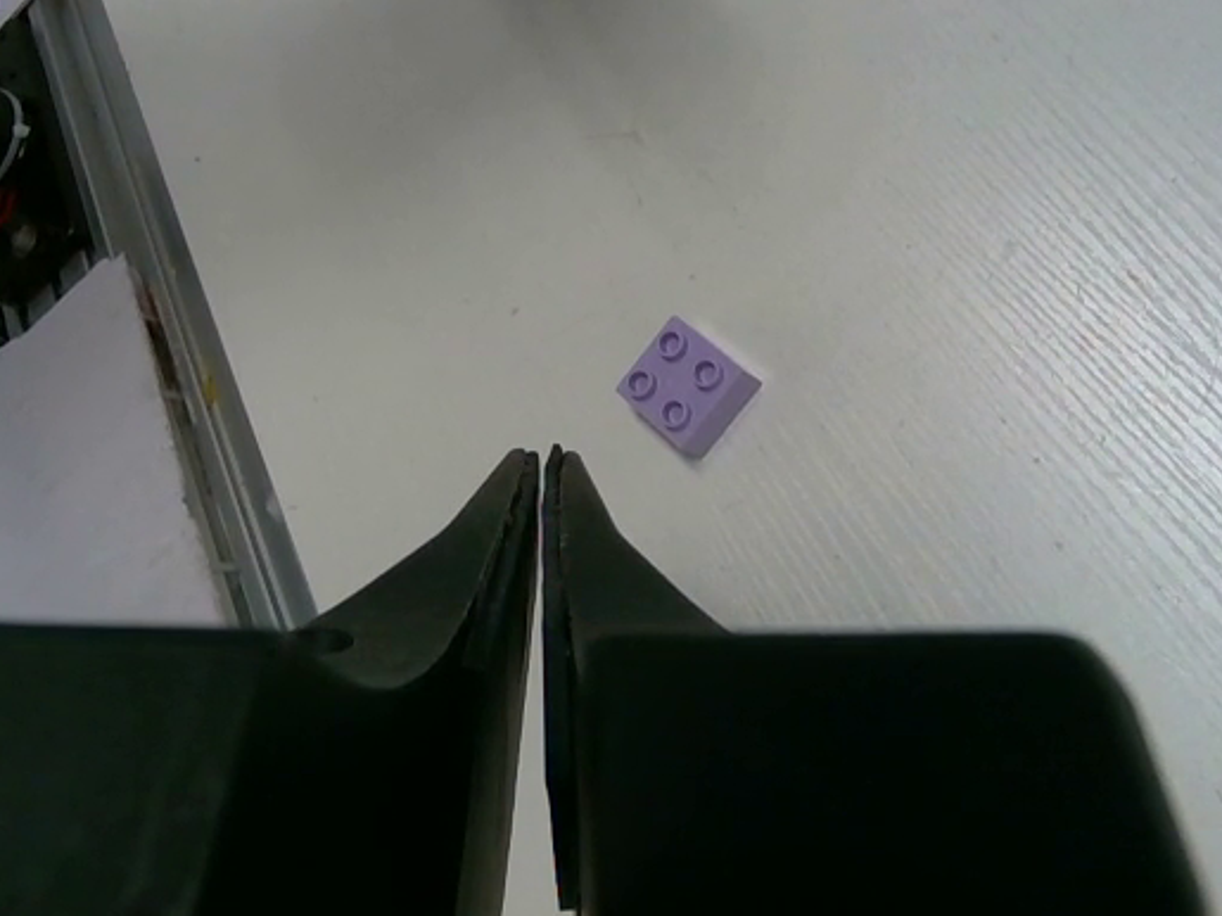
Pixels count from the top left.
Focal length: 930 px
the lavender brick est. width	35 mm
camera-to-lavender brick distance	293 mm
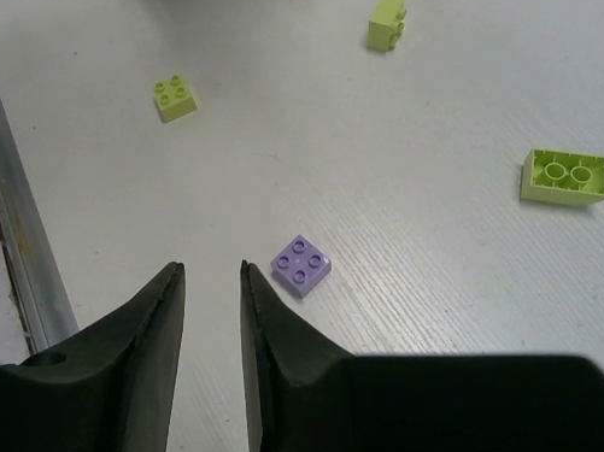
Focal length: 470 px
the small lavender studded brick at (299,268) est. width	36 mm
camera-to-small lavender studded brick at (299,268) distance	340 mm
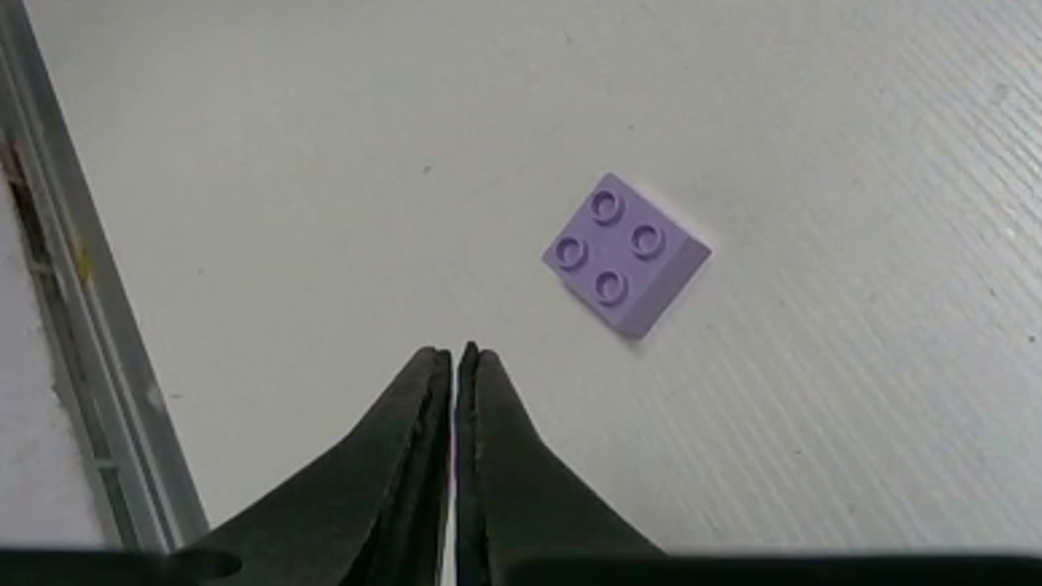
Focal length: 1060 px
the small lavender studded plastic brick est. width	35 mm
camera-to-small lavender studded plastic brick distance	286 mm
